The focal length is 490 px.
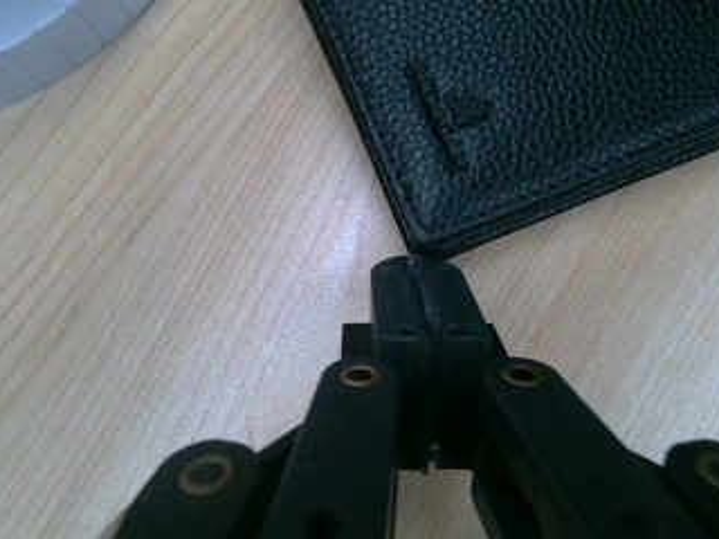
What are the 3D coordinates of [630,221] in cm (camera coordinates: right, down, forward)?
(6.7, -1.2, 11.9)

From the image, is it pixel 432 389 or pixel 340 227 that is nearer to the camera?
pixel 432 389

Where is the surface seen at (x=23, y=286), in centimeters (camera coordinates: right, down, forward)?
(-8.5, 0.4, 12.2)

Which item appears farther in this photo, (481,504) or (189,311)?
(189,311)

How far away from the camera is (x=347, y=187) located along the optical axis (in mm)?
124

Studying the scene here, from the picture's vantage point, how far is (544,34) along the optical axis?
0.387 ft

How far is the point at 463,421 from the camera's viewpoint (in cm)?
7.9

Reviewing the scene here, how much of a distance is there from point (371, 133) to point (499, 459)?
0.253ft

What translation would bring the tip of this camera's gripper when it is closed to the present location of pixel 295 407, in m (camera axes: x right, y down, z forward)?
(-0.025, 0.025, 0.001)

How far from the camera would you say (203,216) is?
124 millimetres

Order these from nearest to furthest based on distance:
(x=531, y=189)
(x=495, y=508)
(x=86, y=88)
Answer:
(x=495, y=508), (x=531, y=189), (x=86, y=88)

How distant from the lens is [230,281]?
0.121 m

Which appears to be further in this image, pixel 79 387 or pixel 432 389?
pixel 79 387

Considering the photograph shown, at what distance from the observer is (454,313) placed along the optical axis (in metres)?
0.082

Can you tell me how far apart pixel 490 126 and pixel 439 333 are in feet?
0.196

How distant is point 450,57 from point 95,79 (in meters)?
0.095

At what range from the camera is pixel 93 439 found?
115mm

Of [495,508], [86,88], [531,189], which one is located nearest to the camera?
[495,508]

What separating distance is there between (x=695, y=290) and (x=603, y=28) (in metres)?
0.067

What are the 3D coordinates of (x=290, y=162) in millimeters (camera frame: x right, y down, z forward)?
(-18, -27, 126)

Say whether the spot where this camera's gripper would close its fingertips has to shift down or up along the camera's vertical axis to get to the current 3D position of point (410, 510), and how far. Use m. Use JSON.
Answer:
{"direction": "down", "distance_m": 0.047}

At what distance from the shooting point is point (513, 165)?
113 millimetres

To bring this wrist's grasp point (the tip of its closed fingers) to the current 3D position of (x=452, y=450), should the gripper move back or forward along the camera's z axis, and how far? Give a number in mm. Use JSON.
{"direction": "back", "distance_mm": 33}

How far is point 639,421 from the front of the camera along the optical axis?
11.1 centimetres

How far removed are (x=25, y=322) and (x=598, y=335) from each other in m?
0.140

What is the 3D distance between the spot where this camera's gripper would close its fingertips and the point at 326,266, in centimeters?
2.1

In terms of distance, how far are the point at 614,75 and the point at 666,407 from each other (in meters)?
0.079
